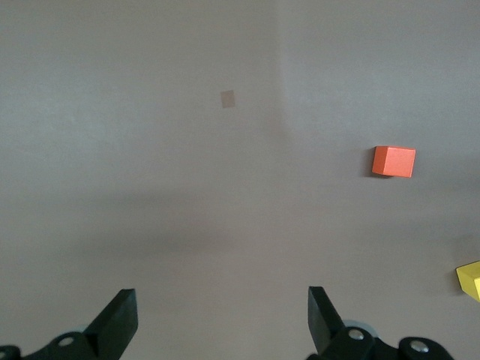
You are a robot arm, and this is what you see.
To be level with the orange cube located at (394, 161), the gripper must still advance 13.0 in.
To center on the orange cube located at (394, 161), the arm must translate right.
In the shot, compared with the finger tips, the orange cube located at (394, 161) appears higher.
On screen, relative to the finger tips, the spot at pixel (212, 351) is lower.
